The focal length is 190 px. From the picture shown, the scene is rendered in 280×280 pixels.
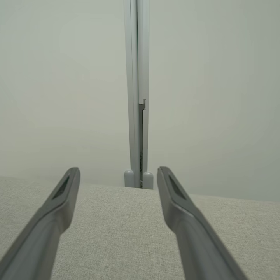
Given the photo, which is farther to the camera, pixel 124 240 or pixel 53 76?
pixel 53 76

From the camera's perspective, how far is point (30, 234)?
5.9 cm

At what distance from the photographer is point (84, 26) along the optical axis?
0.593 metres

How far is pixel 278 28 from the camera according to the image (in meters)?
0.526

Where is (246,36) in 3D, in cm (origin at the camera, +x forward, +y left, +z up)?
(54.2, -27.1, 26.4)

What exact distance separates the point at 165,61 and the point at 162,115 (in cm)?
15.7

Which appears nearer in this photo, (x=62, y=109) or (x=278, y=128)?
(x=278, y=128)

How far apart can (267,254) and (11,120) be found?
0.869 m

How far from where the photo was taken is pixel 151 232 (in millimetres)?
263

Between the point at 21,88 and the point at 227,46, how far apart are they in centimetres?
68.6

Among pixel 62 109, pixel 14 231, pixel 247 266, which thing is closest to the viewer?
pixel 247 266

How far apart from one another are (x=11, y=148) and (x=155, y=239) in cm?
79.1

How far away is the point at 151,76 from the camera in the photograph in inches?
23.85

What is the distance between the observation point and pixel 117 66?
61.4 centimetres

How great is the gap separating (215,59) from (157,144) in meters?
0.294

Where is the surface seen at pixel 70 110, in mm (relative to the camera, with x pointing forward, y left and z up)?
(679, 255, 109)

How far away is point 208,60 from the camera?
22.49 inches

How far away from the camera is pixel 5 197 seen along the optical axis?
13.39 inches

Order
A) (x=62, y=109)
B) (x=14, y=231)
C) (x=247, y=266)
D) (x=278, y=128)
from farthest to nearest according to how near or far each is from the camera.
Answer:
(x=62, y=109) > (x=278, y=128) > (x=14, y=231) > (x=247, y=266)

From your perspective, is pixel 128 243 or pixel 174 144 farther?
pixel 174 144

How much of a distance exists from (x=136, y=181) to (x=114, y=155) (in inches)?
5.18

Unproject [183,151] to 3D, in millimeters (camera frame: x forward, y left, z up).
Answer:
(659, -143, -40)

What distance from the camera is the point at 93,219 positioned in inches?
11.09
